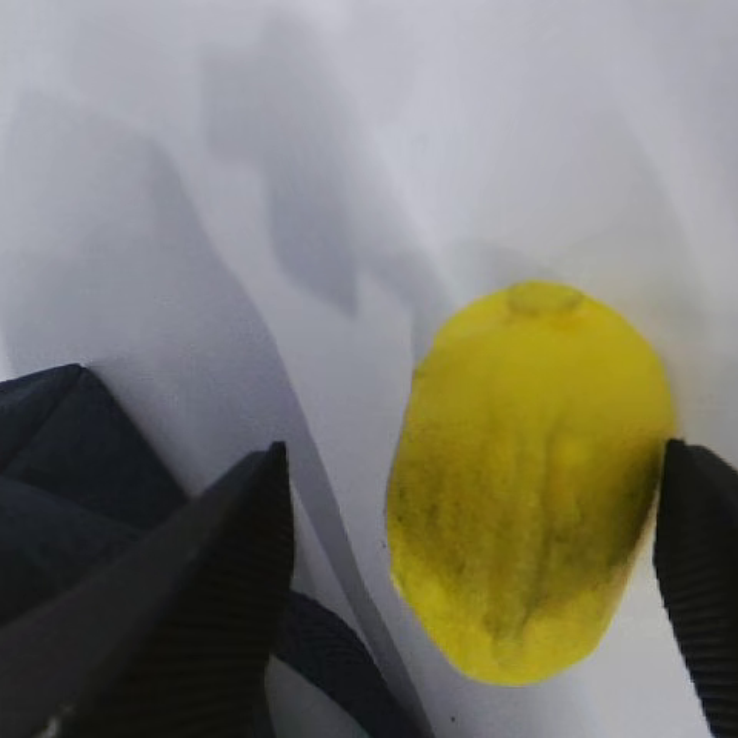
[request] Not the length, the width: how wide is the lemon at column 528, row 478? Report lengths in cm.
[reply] 4.3 cm
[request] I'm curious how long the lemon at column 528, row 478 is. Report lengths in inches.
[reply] 2.6 in
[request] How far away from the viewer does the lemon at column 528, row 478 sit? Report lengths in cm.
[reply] 10.7 cm
